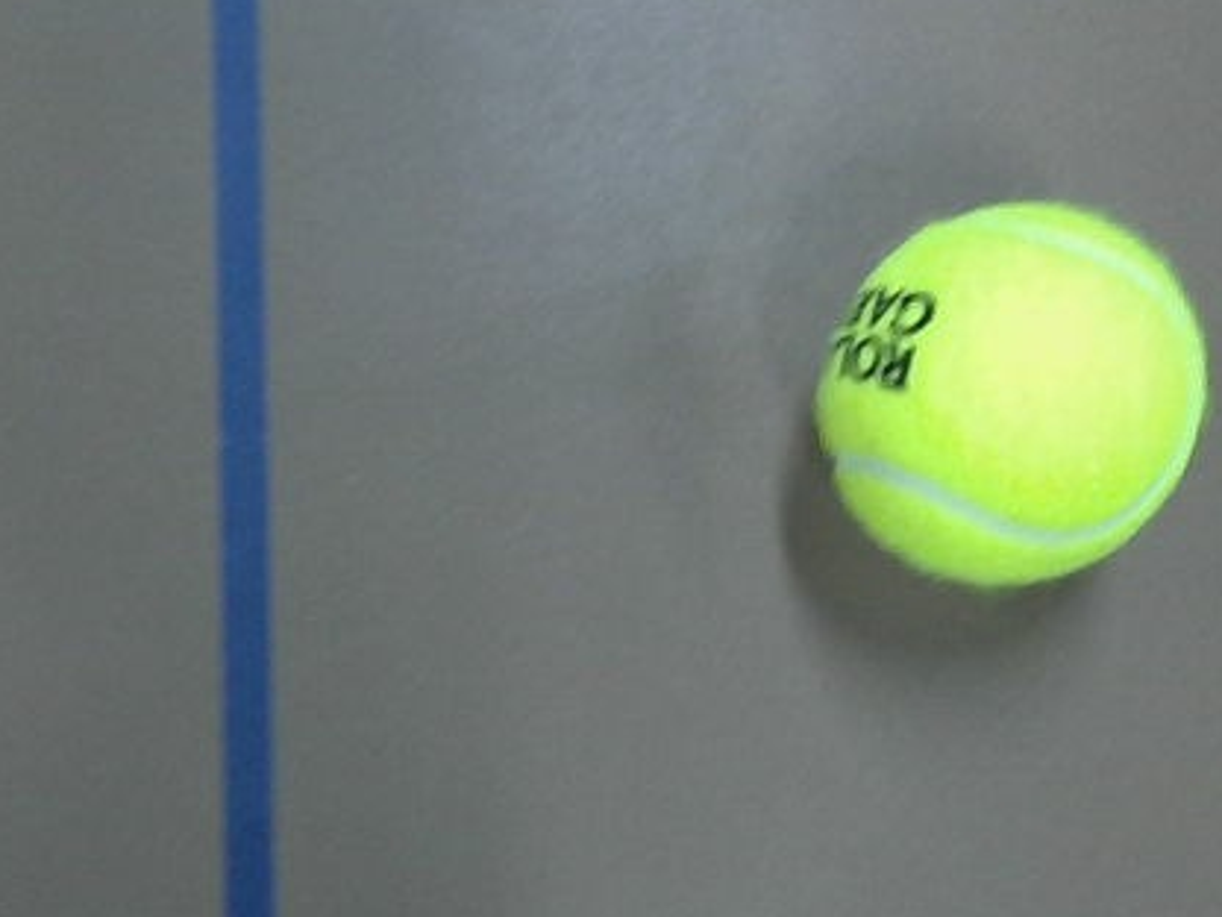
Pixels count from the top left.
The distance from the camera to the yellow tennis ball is 23.6 centimeters.
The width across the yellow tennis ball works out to 7.0 centimeters.
